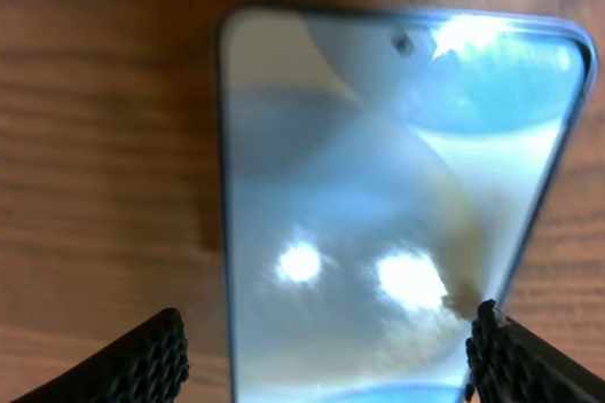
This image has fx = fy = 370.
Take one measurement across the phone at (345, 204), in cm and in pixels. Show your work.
True size ≈ 8.3 cm
Edges: (224, 204), (539, 204)
Apparent size = 539 - 224 = 315 px
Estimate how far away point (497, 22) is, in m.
0.076
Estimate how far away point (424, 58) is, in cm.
8.1
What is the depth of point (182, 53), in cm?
8.6
